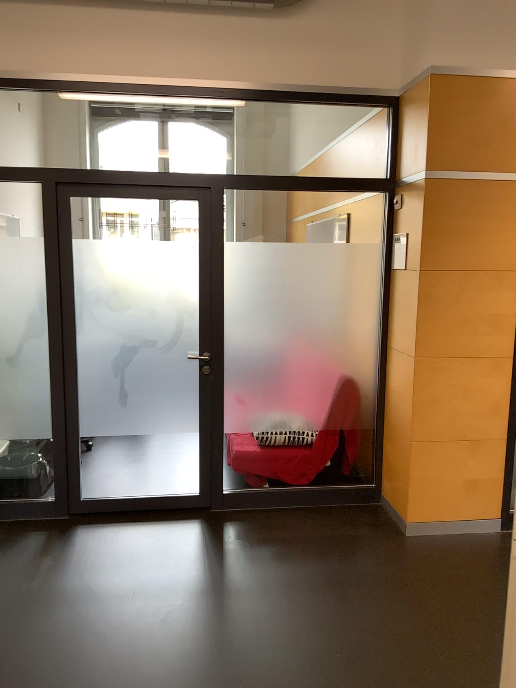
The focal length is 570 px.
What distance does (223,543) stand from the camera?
129 inches

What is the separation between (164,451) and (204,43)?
2.51 m

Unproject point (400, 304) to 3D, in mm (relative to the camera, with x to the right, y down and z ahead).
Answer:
(900, -205, 3584)

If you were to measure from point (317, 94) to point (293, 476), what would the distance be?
7.98 feet

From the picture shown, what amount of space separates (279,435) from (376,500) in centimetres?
78

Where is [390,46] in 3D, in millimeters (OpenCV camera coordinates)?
(806, -1766, 3469)

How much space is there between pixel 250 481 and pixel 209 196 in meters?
1.90

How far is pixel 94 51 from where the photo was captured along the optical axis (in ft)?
10.7

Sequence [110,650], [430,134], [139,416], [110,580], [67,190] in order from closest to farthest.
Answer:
[110,650]
[110,580]
[430,134]
[67,190]
[139,416]

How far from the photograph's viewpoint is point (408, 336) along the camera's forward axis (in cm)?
340

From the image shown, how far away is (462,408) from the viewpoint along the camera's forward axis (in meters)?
3.36

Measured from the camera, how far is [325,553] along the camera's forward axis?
10.4 ft

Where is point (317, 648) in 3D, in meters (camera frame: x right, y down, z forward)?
(0.25, 1.32, 2.42)

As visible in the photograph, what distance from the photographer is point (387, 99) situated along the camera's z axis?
11.5 ft

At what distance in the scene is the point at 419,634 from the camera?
2502 millimetres

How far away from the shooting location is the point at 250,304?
362cm

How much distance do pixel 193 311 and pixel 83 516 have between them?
4.79ft

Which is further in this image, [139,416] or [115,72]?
[139,416]

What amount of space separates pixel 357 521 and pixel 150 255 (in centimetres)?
211

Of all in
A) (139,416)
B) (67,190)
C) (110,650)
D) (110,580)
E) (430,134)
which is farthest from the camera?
(139,416)

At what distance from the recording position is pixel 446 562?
3.10 meters

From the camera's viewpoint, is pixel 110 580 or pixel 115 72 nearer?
pixel 110 580

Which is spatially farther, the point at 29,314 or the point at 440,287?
the point at 29,314
